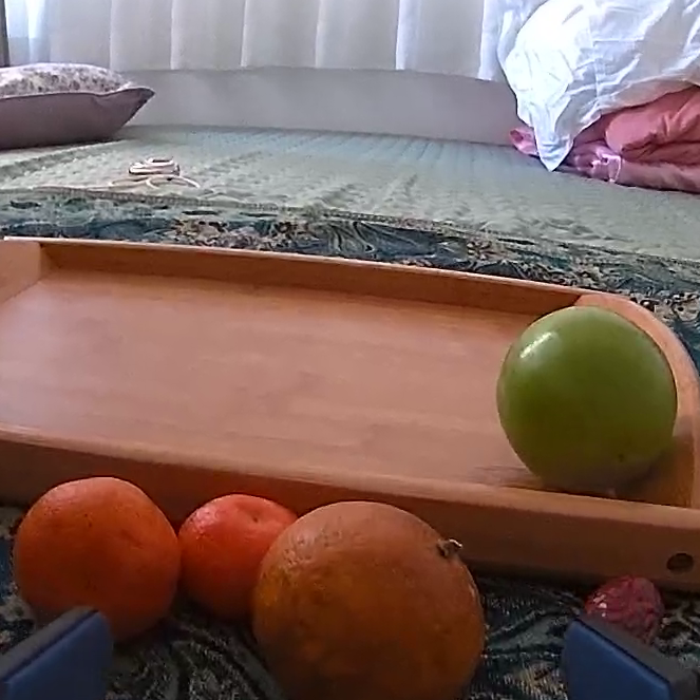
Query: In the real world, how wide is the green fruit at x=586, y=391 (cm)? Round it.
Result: Roughly 6cm.
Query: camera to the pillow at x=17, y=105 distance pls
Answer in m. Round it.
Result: Approximately 1.27m.
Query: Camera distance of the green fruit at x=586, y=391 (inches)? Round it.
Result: Somewhere near 9in.
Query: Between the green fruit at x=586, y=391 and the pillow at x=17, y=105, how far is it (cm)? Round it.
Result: Best guess: 137cm.
